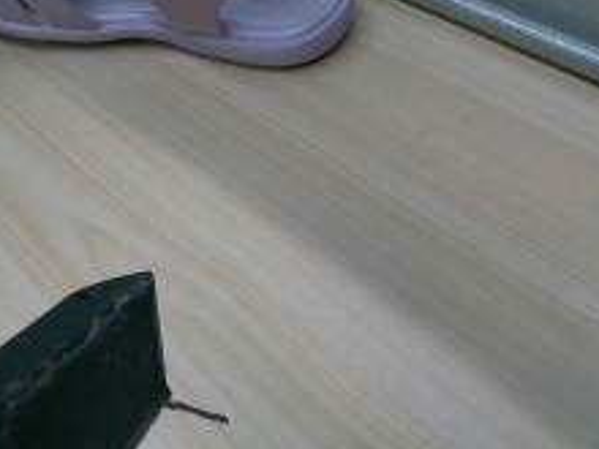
The distance from the camera to the surface at <238, 439> comes out to 0.149 meters.
Measured from the camera, the closer of the surface at <445, 235> and the surface at <42, 82> is the surface at <445, 235>.
The surface at <42, 82> and the surface at <25, 232> are 0.077 meters apart.
